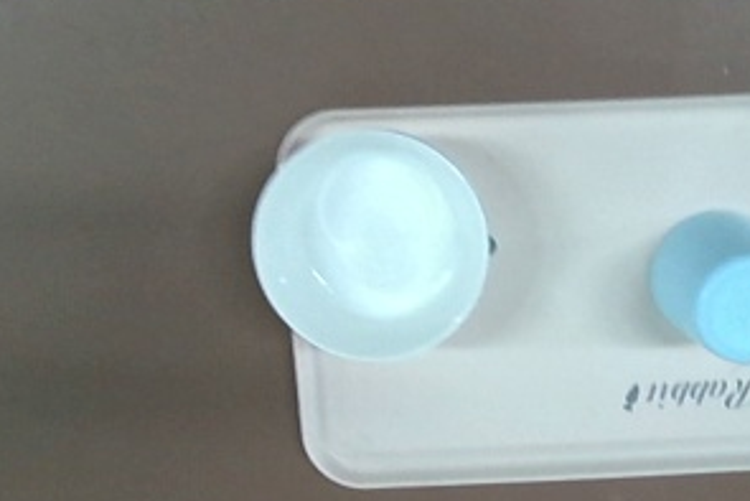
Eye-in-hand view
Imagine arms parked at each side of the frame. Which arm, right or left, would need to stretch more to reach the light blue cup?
left
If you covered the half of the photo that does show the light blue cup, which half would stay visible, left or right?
left
